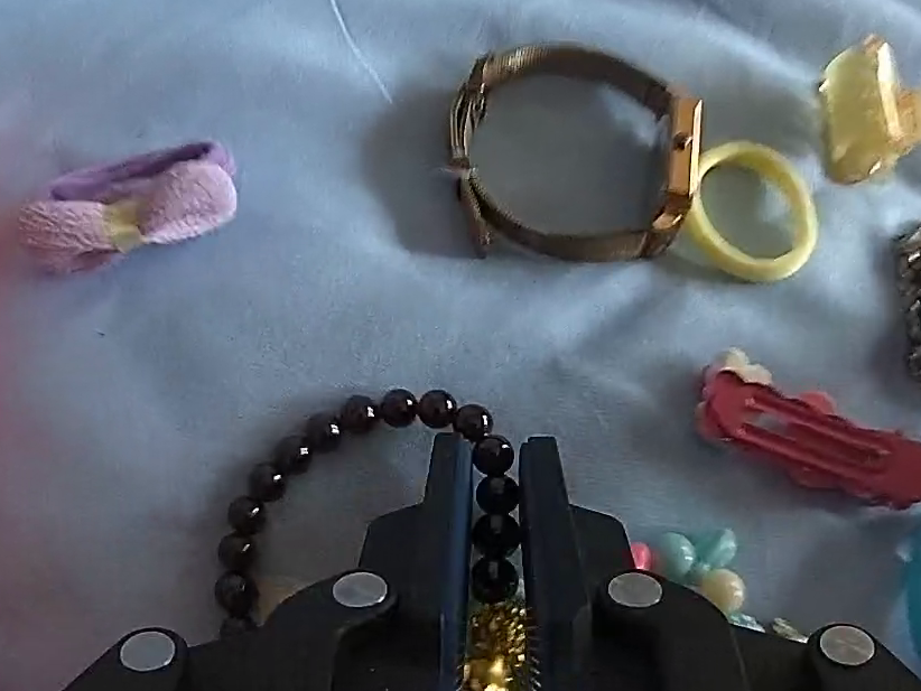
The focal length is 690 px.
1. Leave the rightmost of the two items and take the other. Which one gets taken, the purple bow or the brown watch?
The purple bow
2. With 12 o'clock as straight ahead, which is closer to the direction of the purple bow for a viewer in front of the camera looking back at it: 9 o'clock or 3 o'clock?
3 o'clock
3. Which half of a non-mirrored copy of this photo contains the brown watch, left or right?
Right
